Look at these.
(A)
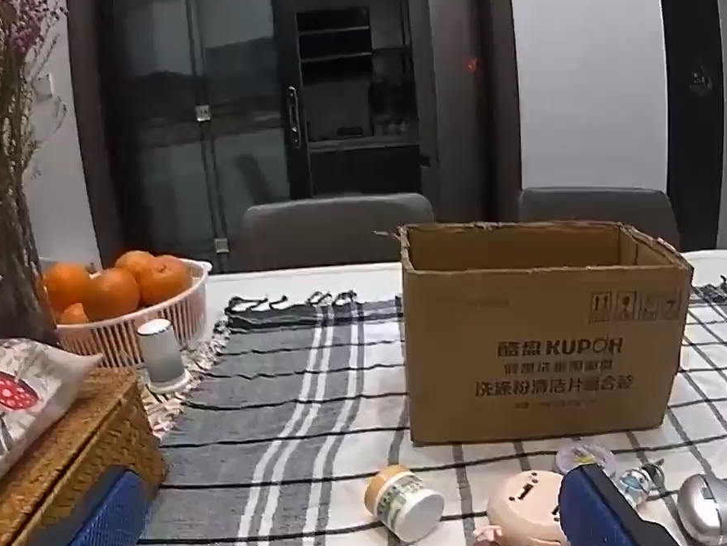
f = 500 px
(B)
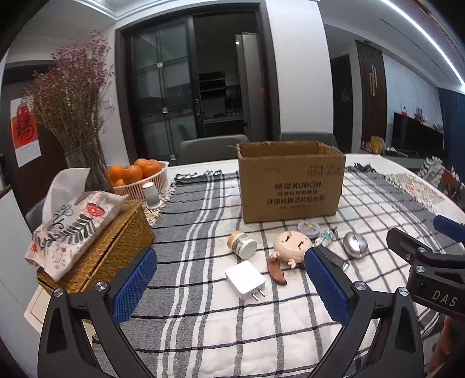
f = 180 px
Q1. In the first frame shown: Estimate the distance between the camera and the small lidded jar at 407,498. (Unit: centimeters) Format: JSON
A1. {"estimate_cm": 30.3}

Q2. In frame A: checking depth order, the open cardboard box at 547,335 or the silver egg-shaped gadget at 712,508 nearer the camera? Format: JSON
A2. {"estimate": "silver egg-shaped gadget"}

